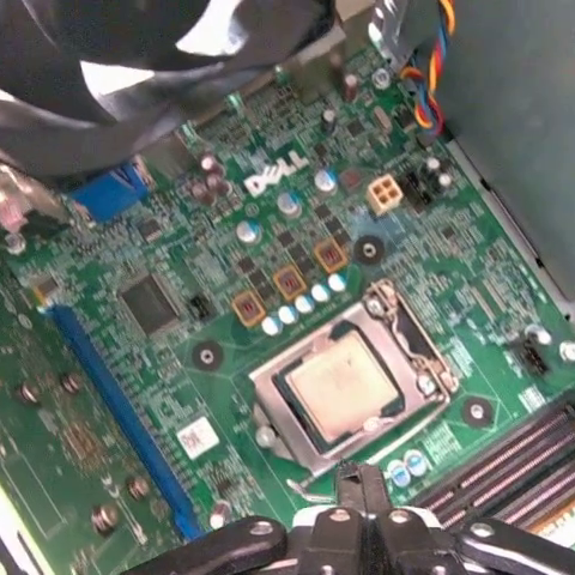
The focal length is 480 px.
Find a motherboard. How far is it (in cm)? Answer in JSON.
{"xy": [313, 302], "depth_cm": 18.5}
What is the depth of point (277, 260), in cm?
18.8
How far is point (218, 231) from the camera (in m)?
0.189
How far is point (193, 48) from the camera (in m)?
0.126
